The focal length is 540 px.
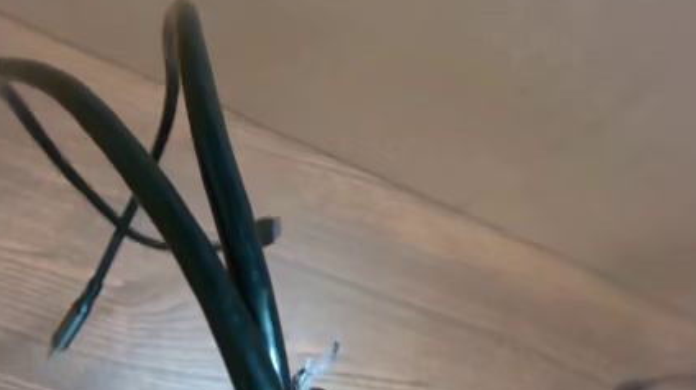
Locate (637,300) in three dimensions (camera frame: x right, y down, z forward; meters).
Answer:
(0.461, 0.170, 0.884)

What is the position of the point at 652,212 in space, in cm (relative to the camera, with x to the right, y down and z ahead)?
(39.1, 2.3, 72.1)

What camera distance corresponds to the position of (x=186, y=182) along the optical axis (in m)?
0.616

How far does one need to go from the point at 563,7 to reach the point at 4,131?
56.9cm

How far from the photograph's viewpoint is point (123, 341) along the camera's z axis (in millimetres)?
510

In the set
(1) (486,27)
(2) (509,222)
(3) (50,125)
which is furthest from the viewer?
(2) (509,222)

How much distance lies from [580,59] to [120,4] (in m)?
0.474

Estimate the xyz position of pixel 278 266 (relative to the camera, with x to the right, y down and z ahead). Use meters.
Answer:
(-0.083, 0.085, 0.624)

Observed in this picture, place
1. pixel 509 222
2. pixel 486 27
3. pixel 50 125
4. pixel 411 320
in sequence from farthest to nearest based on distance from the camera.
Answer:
pixel 509 222, pixel 411 320, pixel 50 125, pixel 486 27

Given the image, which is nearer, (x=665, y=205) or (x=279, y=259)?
(x=279, y=259)

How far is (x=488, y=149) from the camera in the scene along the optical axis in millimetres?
670

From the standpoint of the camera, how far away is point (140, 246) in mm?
560

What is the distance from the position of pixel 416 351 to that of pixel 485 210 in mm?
235

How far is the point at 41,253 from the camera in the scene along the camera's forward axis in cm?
51.1

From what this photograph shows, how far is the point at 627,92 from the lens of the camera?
0.567 metres

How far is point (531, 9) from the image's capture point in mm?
502

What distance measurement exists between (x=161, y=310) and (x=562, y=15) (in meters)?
0.480

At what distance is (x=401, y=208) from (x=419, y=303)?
13.4cm

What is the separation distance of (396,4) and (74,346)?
0.451 meters

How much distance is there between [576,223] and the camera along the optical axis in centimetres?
76.9

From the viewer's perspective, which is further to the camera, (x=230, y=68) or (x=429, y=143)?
(x=429, y=143)

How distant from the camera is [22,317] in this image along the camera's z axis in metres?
0.477

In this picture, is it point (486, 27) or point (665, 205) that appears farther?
point (665, 205)
